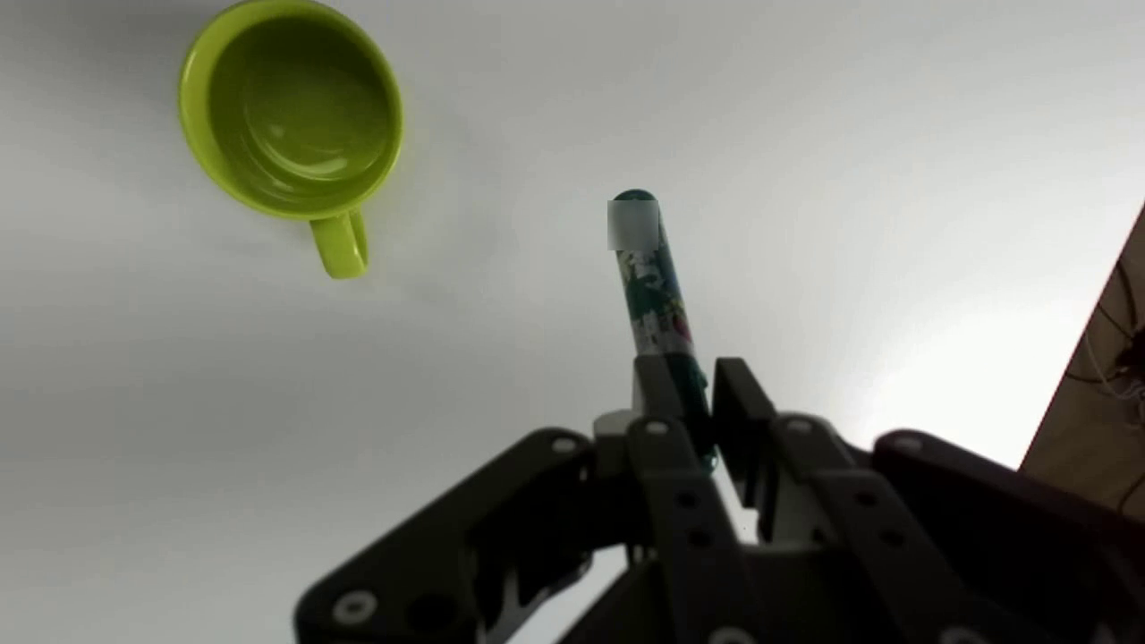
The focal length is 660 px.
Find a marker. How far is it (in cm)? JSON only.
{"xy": [658, 304], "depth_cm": 18.8}
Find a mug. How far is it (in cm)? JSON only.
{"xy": [304, 117], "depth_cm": 34.5}
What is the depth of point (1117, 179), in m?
0.496
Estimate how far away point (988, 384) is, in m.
0.529
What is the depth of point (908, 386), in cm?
50.9
